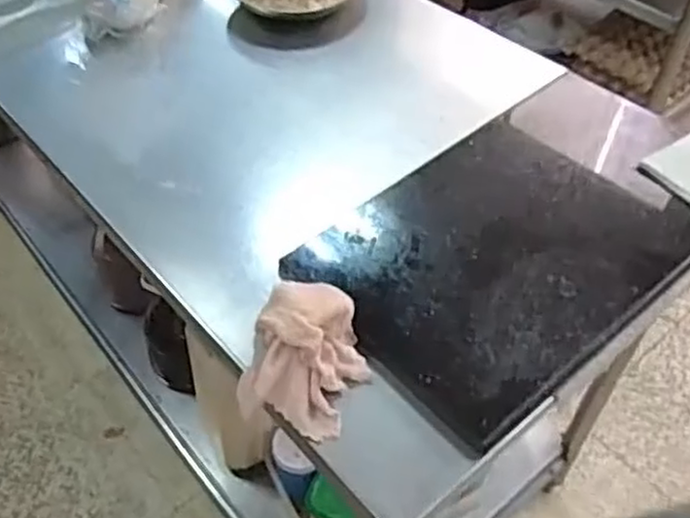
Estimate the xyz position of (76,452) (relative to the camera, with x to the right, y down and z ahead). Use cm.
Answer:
(-62.0, 44.8, 162.0)

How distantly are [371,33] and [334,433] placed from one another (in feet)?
2.552

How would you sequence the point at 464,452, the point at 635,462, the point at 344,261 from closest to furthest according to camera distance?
1. the point at 464,452
2. the point at 344,261
3. the point at 635,462

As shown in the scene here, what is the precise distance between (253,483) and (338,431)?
719 mm

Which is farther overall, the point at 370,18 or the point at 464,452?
the point at 370,18

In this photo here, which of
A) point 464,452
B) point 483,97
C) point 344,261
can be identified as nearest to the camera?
point 464,452

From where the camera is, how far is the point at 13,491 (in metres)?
1.559

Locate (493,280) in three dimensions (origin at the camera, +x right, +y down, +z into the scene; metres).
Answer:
(0.164, 0.023, 0.838)

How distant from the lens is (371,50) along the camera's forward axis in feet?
4.039

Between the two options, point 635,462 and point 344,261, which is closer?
point 344,261

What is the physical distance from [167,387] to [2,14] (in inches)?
32.04

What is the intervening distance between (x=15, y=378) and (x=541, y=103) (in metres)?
1.387

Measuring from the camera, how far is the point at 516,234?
2.905 ft

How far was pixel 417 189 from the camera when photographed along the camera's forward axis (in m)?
0.956

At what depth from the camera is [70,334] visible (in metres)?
1.777

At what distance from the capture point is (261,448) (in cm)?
131.6

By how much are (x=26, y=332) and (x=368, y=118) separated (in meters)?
1.193

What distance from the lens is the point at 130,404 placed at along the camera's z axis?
1653 millimetres

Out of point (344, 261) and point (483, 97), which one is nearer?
point (344, 261)

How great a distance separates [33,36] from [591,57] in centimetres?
166.0

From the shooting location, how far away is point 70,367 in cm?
173.9

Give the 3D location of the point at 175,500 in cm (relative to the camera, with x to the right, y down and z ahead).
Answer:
(-36.5, 51.8, 153.6)

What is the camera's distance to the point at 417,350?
77.9 centimetres
